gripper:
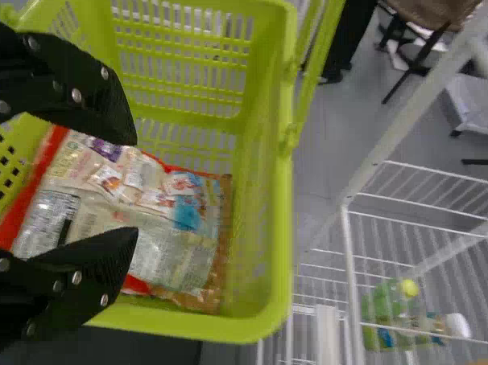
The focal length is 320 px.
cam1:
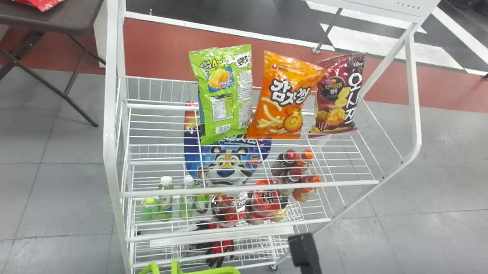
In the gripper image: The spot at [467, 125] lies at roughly 182 cm from the camera.
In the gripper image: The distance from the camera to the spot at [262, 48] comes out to 37 cm.
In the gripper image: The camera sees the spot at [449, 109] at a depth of 197 cm.
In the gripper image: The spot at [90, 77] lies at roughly 13 cm from the camera.
